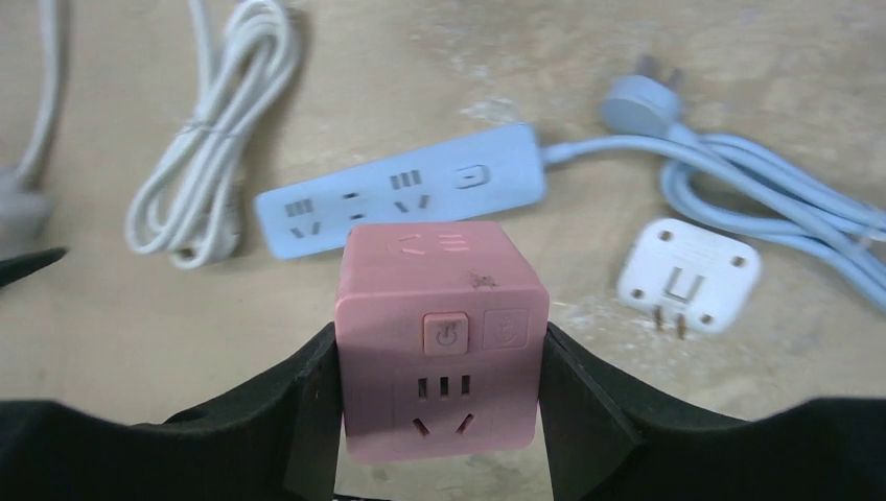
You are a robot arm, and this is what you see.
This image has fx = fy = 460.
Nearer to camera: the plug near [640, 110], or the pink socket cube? The pink socket cube
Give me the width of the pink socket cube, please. 5.5 cm
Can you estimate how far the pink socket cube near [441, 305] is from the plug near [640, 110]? 16.1 cm
